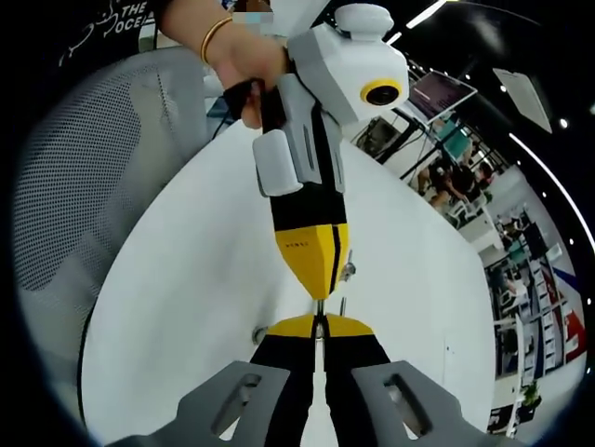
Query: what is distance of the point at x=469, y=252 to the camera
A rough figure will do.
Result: The camera is 0.66 metres from the point at x=469, y=252.
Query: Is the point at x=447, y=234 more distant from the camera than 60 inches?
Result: no
